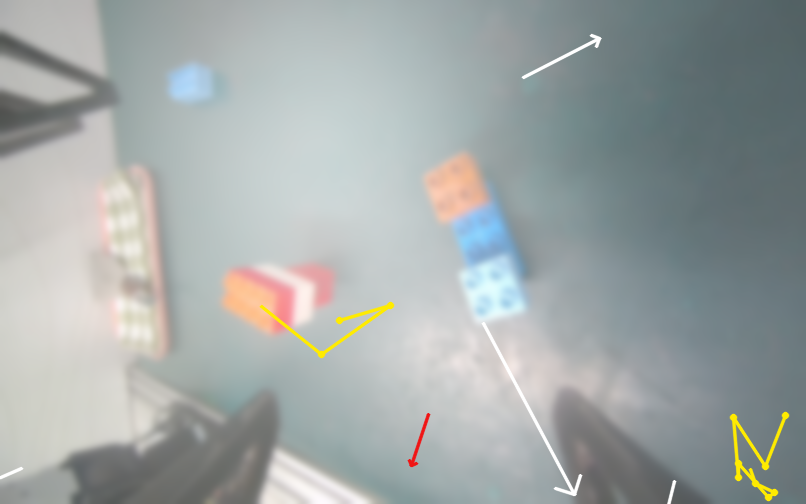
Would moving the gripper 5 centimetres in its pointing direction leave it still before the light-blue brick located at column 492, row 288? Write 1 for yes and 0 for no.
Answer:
1
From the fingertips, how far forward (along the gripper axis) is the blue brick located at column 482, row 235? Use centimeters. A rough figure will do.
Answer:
11 centimetres
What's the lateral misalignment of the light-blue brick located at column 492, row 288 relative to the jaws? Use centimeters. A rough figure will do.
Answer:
Right 5 centimetres
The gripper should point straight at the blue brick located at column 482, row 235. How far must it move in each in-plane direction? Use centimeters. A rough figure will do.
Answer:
Right 5 centimetres; up 1 centimetre
